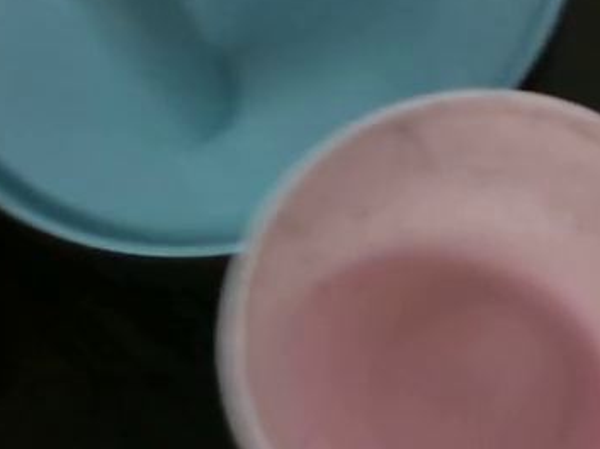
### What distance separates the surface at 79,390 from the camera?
28cm

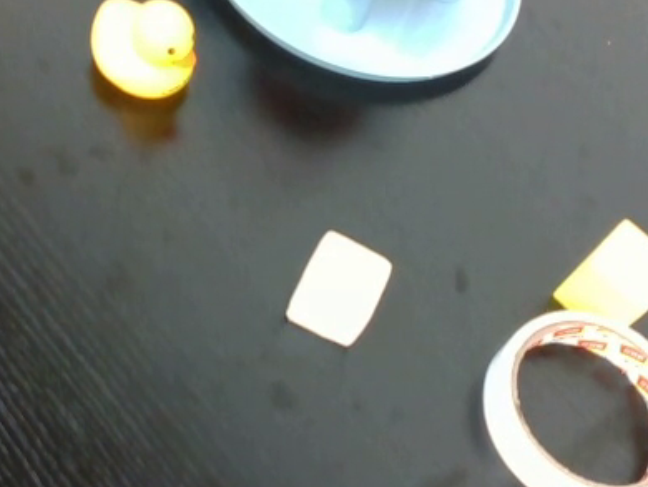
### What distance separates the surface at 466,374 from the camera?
48cm

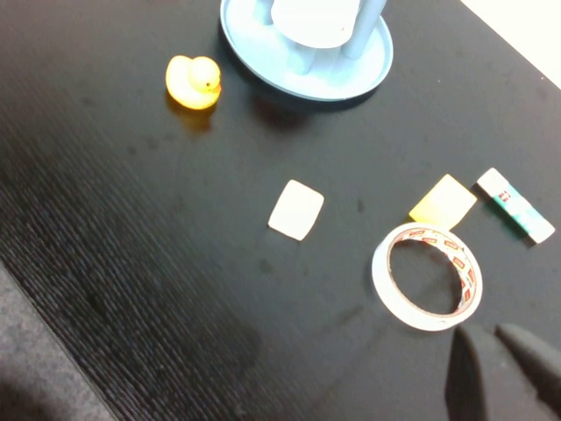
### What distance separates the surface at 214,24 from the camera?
57cm

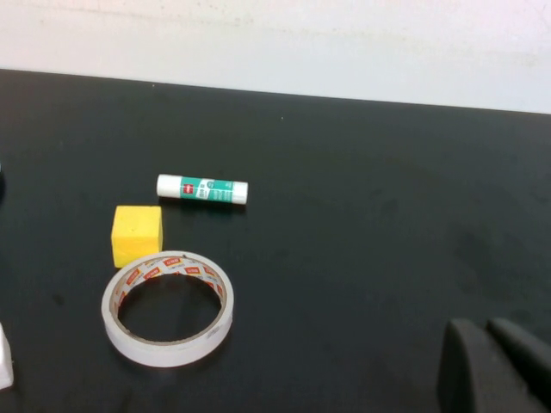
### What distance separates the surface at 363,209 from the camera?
53cm

